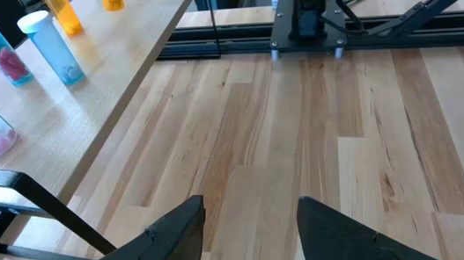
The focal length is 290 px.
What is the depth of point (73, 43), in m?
0.335
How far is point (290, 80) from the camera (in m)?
0.460
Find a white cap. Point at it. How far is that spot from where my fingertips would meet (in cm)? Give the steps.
Where the fingertips would meet: pixel (256, 210), depth ≈ 11.0 cm
White cap: pixel (33, 22), depth ≈ 23.4 cm
Forward = object depth − fingertip depth = 23.4 − 11.0 = 12.4 cm
Right of the fingertips ≈ -17.4 cm
Down from the fingertips ≈ -13.4 cm
Total distance = √(forward² + right² + down²) = √(12.4² + (-17.4)² + (-13.4)²) = 25.2 cm
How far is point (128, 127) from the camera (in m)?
0.451
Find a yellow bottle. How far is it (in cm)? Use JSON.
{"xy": [66, 18], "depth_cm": 33.8}
